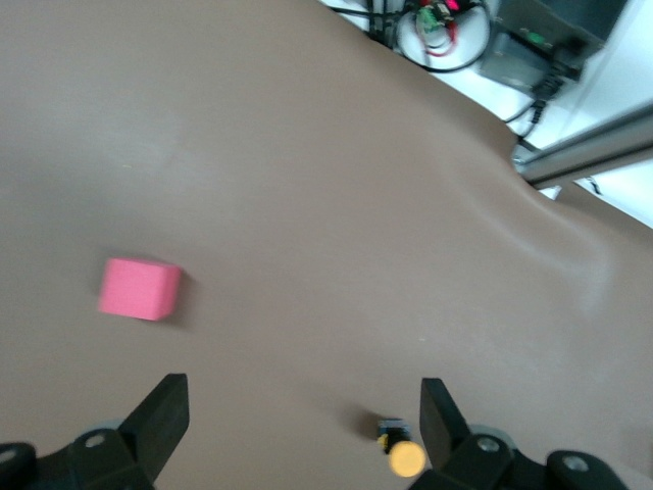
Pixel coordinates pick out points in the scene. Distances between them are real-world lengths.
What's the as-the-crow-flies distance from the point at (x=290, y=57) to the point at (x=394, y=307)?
Around 34.9 centimetres.
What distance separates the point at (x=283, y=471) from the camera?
Around 49.2 centimetres.
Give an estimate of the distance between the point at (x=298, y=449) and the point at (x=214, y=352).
Around 16.1 centimetres.
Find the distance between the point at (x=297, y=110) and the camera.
Around 50.6 centimetres.
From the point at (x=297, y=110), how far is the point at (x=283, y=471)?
Around 45.6 centimetres.
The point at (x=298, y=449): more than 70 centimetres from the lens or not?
No.
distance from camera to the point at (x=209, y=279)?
Around 49.0 centimetres.
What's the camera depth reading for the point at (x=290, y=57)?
Around 50.8 centimetres.
